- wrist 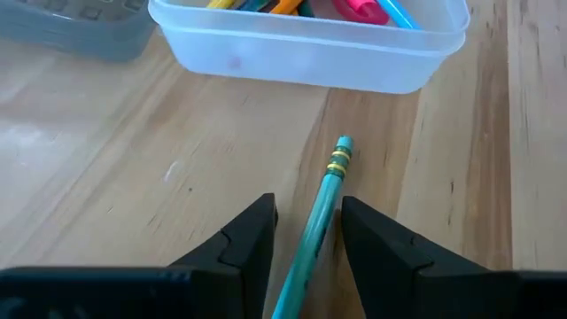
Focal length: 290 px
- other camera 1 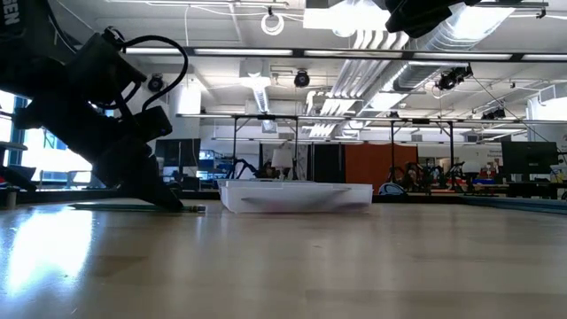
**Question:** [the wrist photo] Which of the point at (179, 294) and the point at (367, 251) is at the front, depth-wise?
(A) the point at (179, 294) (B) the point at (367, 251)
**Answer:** (A)

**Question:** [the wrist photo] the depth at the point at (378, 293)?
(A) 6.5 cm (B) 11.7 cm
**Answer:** (A)

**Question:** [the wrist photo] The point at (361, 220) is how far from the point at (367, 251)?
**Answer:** 0.7 cm

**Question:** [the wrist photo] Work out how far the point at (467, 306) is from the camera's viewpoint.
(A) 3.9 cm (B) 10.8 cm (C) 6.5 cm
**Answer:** (A)

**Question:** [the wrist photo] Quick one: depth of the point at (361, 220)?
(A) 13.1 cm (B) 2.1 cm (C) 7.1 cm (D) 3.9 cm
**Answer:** (C)

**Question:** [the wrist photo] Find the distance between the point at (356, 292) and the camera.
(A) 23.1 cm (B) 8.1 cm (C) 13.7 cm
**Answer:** (B)

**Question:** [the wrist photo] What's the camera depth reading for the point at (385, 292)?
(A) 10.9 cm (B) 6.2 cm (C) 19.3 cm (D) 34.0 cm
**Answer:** (B)

